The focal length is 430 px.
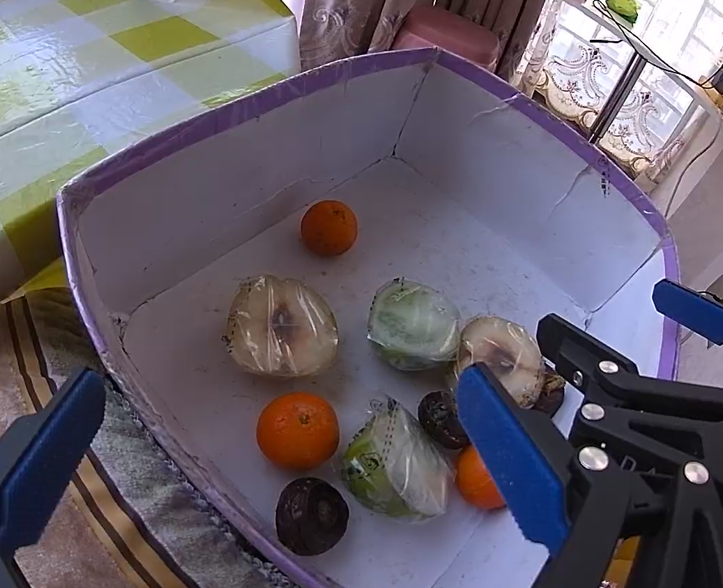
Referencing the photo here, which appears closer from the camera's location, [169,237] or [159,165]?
[159,165]

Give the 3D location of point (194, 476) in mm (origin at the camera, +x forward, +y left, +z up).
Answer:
(94, 39, -46)

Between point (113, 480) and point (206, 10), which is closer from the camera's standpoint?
point (113, 480)

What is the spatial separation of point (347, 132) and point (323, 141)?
27 mm

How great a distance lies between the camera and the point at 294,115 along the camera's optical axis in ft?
0.756

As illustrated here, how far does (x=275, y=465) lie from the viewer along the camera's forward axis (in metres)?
0.212

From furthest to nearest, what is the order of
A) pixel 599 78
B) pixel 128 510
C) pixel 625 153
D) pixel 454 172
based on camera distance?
pixel 625 153 → pixel 599 78 → pixel 454 172 → pixel 128 510

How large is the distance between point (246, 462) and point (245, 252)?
0.138 meters

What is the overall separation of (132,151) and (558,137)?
29.6 centimetres

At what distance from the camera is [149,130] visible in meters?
0.168

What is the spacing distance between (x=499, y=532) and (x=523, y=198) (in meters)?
0.253

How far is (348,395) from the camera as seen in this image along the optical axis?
247 mm

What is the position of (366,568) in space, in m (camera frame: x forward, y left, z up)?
(0.196, -0.009, -0.145)

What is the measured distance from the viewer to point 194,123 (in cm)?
17.0

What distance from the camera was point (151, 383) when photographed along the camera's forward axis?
213 millimetres

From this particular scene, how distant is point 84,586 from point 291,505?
10.9 centimetres

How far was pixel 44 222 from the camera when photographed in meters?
0.135

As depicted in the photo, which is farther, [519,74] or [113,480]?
[519,74]

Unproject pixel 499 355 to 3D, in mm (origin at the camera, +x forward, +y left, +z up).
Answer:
(254, -86, -38)

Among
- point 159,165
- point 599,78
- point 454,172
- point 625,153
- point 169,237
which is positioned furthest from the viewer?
point 625,153

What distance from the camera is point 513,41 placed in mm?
1260

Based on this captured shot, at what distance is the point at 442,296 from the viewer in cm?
26.8

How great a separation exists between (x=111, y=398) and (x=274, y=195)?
0.174 meters
